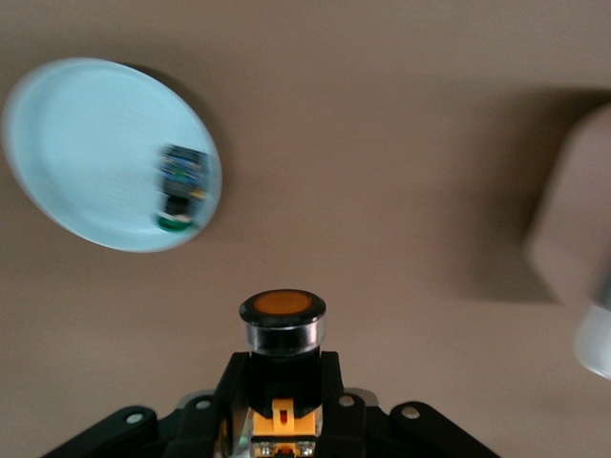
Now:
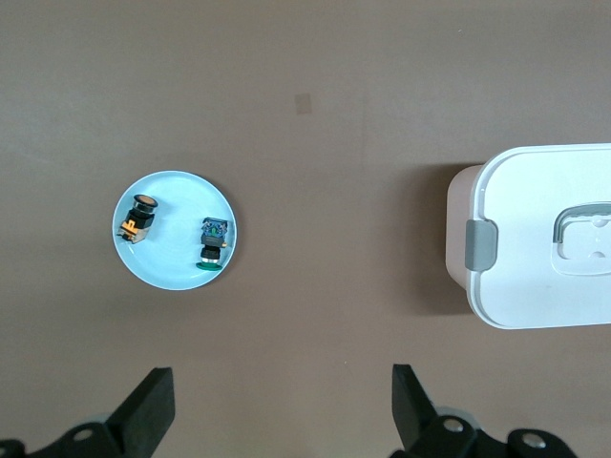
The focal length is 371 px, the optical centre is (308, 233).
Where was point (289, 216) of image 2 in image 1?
[305, 153]
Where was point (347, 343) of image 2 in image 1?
[366, 325]
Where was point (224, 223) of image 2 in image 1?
[198, 161]
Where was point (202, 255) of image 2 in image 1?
[166, 209]
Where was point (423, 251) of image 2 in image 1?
[499, 223]
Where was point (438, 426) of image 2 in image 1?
on the gripper
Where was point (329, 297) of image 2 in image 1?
[351, 271]
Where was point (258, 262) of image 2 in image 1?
[251, 218]
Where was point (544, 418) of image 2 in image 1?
[582, 414]
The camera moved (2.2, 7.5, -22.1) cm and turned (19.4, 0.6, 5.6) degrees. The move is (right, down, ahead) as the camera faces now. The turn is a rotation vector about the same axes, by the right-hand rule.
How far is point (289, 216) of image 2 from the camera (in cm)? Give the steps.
In image 1: (305, 153)
Lens distortion: small
With the camera's turn undone = (305, 153) rotated by (-19.4, -0.6, -5.6) degrees = (300, 281)
Parallax in y = 281 - 216 = 65 px
Pixels from centre = 281 - 233 = 48 px
Depth = (focal length * move down - pixels from centre * move ahead) / parallax = (371 * 7.5 - 48 * (-22.1)) / 65 = (2782.5 - (-1060.8)) / 65 = 3843.3 / 65 = 59.1 cm
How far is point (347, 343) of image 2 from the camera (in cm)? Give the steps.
In image 1: (366, 325)
Lens distortion: small
With the camera's turn undone = (366, 325) rotated by (-19.4, -0.6, -5.6) degrees = (388, 469)
Parallax in y = 469 - 343 = 126 px
Pixels from centre = 469 - 233 = 236 px
Depth = (focal length * move down - pixels from centre * move ahead) / parallax = (371 * 7.5 - 236 * (-22.1)) / 126 = (2782.5 - (-5215.6)) / 126 = 7998.1 / 126 = 63.5 cm
